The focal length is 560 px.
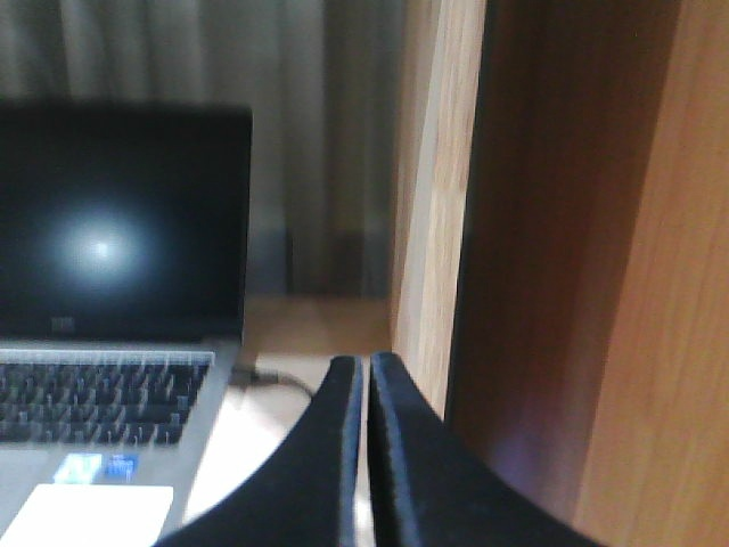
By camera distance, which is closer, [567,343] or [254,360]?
[567,343]

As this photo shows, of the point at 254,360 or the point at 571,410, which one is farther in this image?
the point at 254,360

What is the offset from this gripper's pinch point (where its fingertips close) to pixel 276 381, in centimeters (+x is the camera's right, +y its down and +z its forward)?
(-6.8, 7.1, 33.8)

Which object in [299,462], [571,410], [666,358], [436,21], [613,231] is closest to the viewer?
[299,462]

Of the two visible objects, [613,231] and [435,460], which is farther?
[613,231]

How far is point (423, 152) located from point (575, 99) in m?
0.201

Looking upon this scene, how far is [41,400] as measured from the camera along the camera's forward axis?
415 millimetres

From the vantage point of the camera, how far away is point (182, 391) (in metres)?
0.427

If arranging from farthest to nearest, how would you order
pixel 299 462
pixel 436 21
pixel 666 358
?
pixel 666 358, pixel 436 21, pixel 299 462

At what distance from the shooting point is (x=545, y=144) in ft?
1.624

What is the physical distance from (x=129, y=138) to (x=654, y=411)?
1.507ft

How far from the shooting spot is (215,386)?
0.433 metres

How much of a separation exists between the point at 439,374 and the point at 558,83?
11.68 inches

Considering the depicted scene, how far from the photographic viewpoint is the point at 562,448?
1.413ft

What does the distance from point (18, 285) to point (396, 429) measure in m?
0.523

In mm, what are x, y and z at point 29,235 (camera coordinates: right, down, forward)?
(-294, -19, 507)

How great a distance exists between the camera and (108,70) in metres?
0.611

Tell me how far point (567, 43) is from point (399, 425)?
1.558 feet

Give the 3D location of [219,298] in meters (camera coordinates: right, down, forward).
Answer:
(-0.125, 0.037, 0.502)

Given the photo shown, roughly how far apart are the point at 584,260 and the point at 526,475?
215 millimetres

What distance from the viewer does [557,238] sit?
45.2 centimetres

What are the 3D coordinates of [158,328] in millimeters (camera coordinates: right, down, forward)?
(-177, 64, 501)

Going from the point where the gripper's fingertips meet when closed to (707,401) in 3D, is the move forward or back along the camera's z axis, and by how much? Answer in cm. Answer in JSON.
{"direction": "forward", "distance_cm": 15.2}

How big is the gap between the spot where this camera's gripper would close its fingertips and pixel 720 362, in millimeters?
221

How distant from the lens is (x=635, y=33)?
0.352 metres

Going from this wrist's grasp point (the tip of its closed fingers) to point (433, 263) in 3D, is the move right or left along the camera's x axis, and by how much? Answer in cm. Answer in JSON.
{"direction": "right", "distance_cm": 3.7}

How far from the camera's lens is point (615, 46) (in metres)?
0.379
